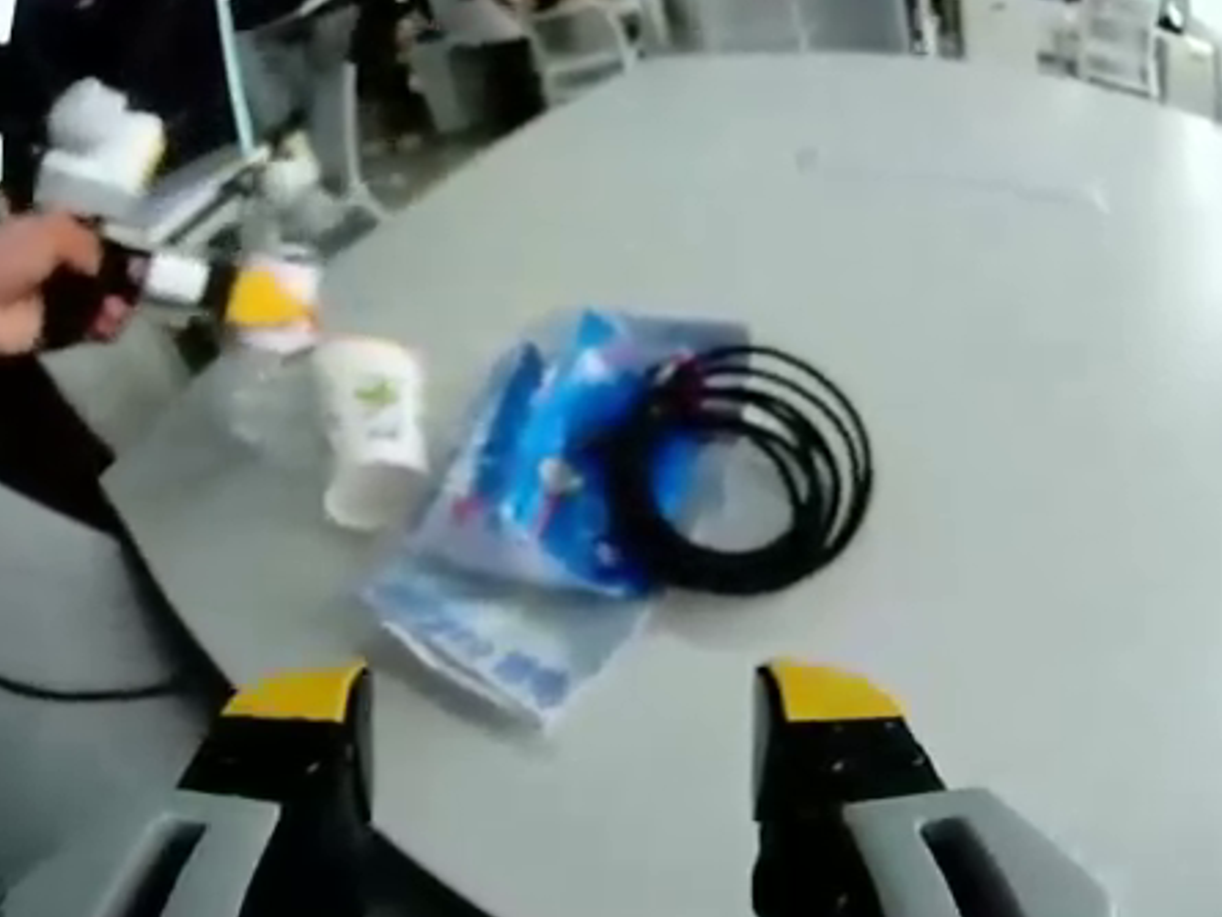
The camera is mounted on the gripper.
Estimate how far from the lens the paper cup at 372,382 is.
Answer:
Somewhere near 27.8cm.
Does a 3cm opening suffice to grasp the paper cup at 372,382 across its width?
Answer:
no
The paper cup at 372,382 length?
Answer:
Around 9.8cm long.
